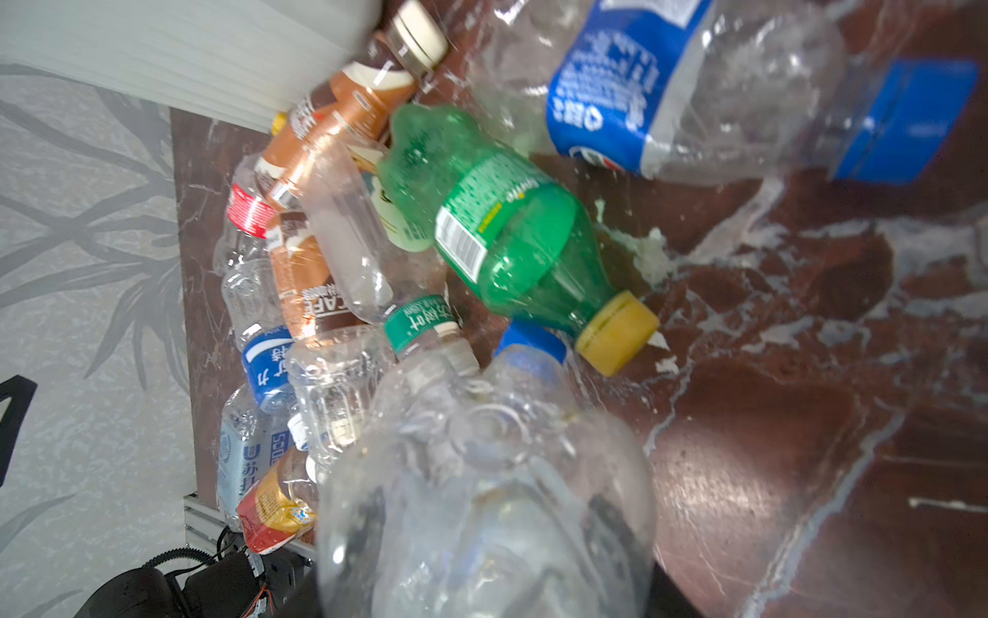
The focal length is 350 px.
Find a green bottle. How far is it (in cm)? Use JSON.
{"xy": [516, 241], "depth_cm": 13.8}
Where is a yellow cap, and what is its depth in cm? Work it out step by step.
Position in the image: (619, 331)
Endpoints: (589, 361), (644, 305)
Apparent size = √((644 - 589)² + (361 - 305)²) = 78 px
Actual size ≈ 2.8 cm
Depth = focal length · actual size / apparent size = 350 · 2.8 / 78 = 12.6 cm
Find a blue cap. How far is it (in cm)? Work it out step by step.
Position in the image: (526, 333)
Endpoints: (502, 337), (564, 344)
Apparent size = √((564 - 502)² + (344 - 337)²) = 62 px
Actual size ≈ 2.8 cm
Depth = focal length · actual size / apparent size = 350 · 2.8 / 62 = 15.8 cm
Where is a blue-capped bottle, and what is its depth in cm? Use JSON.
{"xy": [691, 91], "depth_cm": 12.0}
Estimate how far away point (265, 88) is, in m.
0.270
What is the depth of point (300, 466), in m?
0.266
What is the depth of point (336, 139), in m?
0.232
